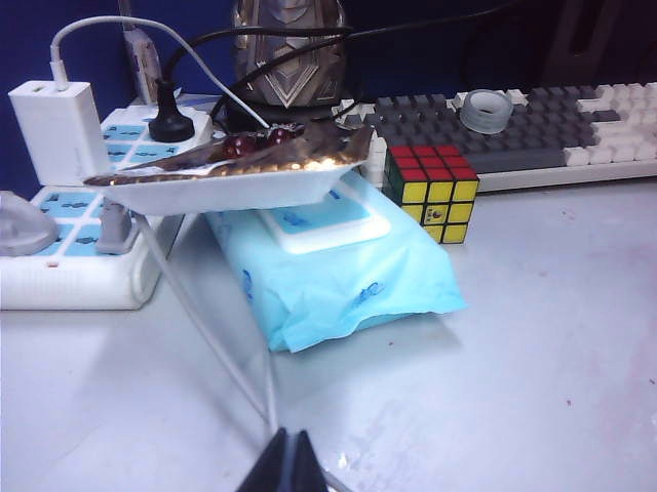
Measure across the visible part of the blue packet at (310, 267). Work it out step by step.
True span ≈ 11.3 cm
Endpoints: (242, 287), (426, 234)
Span in pixels = √((426 - 242)² + (287 - 234)²) = 191 px
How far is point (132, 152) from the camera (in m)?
0.40
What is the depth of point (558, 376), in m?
0.26
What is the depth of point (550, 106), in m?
0.46
